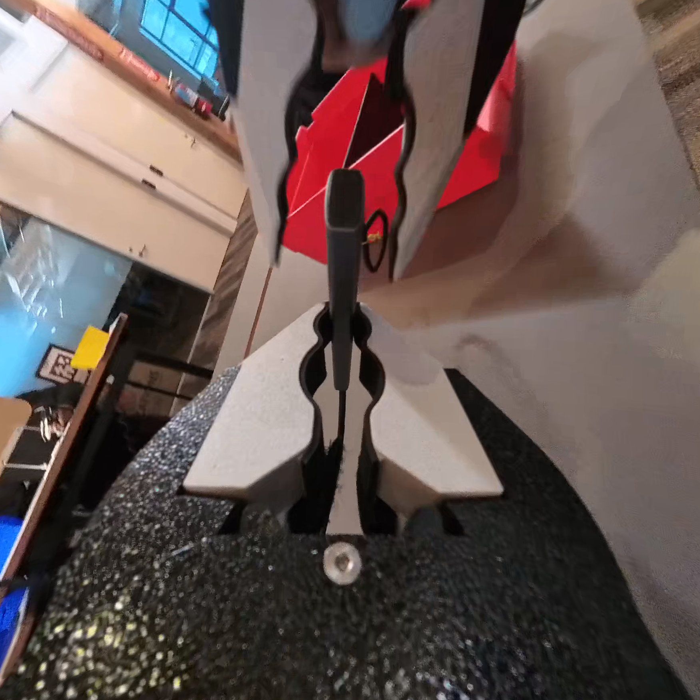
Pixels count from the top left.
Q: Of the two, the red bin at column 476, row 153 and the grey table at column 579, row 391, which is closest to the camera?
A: The grey table is the nearer one.
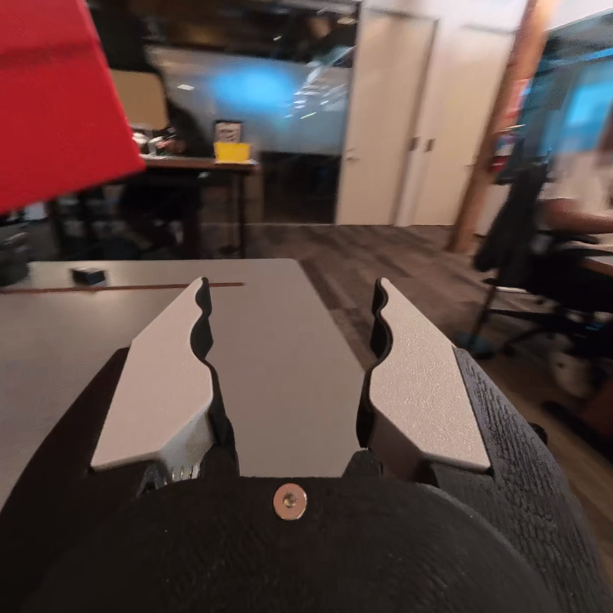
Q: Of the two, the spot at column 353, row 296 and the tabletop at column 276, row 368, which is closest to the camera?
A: The tabletop at column 276, row 368 is the nearer one.
